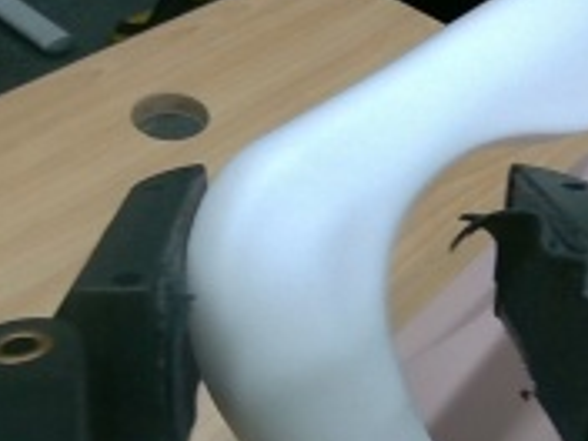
- Tell me the distance from the viewpoint to the handle at pixel (352, 262). (in centimetres) Answer in JSON.
- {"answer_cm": 9.5}
- Which would the camera see as farther away: pixel (339, 75) or pixel (452, 145)? Answer in JSON.
- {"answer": "pixel (339, 75)"}
- Relative to the camera, is pixel (409, 248) nearer than pixel (262, 202)? Answer in JSON.
- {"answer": false}
- In this picture, how far from the camera is pixel (165, 419) (centimetres)? Answer in JSON.
- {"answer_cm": 8.1}
- Would you say pixel (258, 25) lies more than 30cm from where the camera is? Answer in JSON.
- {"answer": true}
- Is pixel (389, 18) out past 30cm from the camera? Answer in JSON.
- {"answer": true}
- What is the direct line distance between the handle at pixel (352, 262) and pixel (165, 419) (centimetres)? Answer in JSON.
- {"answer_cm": 3.1}
